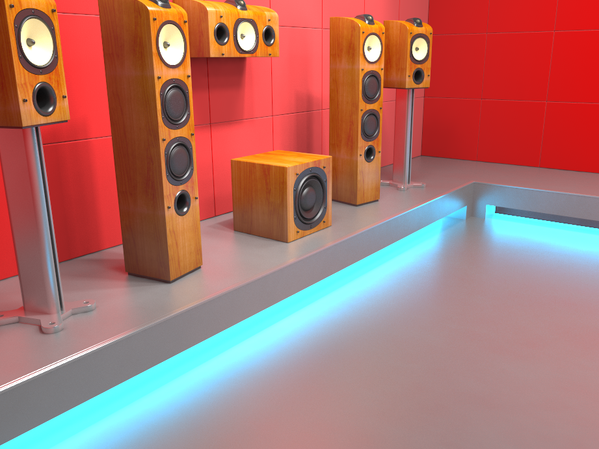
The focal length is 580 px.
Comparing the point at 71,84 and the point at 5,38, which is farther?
the point at 71,84

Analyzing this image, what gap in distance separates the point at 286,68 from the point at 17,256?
2031 mm

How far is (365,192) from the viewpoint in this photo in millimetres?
3350

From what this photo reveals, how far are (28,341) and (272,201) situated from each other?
1244 mm

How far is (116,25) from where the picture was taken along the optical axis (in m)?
2.01

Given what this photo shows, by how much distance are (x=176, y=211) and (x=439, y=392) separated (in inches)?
45.0

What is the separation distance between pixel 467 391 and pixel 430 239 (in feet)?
5.59

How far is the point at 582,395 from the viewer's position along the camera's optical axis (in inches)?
74.5

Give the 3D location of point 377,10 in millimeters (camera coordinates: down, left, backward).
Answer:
(-1518, -554, -4103)

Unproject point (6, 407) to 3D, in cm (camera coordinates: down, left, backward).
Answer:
(48, 77, -152)

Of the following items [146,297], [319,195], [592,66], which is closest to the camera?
[146,297]

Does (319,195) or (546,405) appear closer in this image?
(546,405)

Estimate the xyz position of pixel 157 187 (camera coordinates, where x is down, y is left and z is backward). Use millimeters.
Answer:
(-135, 521, -2115)

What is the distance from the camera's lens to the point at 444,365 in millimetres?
2087

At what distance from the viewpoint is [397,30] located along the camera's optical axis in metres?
3.54

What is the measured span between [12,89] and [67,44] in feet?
2.60

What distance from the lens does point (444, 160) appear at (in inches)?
189

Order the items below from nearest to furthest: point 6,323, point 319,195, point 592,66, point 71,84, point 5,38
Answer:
point 5,38
point 6,323
point 71,84
point 319,195
point 592,66

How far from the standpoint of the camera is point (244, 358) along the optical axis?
7.06 feet

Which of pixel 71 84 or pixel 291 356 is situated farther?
pixel 71 84

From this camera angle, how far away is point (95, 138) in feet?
8.16

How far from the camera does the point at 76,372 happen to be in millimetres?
1672

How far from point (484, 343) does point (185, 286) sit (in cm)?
118
